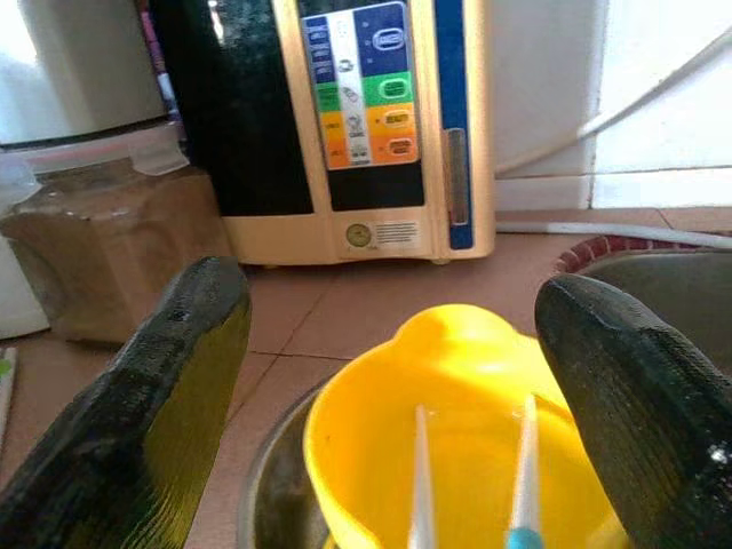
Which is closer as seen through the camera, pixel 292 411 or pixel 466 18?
pixel 292 411

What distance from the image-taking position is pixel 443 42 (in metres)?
0.292

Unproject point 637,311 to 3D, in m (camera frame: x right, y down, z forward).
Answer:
(0.046, 0.007, 0.079)

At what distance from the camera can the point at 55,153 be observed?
278 mm

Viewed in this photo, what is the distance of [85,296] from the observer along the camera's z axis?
30.9cm

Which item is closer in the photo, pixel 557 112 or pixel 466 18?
pixel 466 18

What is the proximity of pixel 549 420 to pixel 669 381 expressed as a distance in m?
0.132

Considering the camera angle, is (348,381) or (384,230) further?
(384,230)

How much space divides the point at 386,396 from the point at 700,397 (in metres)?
0.150

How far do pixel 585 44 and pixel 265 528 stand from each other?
453 mm

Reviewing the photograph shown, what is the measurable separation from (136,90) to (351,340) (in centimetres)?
23.3

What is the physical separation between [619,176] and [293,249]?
328 millimetres

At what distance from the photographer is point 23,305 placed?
0.355m

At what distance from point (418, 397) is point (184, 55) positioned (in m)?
0.293

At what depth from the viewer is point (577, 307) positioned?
0.087 m

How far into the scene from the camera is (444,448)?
0.196m

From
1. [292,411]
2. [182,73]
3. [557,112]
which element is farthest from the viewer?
[557,112]

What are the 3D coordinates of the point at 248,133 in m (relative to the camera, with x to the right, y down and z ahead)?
(-0.092, -0.103, 0.345)

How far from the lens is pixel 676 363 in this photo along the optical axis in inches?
2.58

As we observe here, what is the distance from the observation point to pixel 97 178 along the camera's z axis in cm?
28.6

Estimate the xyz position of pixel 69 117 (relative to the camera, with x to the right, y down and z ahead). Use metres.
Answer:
(-0.188, -0.096, 0.285)

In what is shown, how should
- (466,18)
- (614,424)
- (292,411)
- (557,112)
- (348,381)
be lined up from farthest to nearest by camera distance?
(557,112)
(466,18)
(292,411)
(348,381)
(614,424)

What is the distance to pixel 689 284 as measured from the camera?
0.391 m
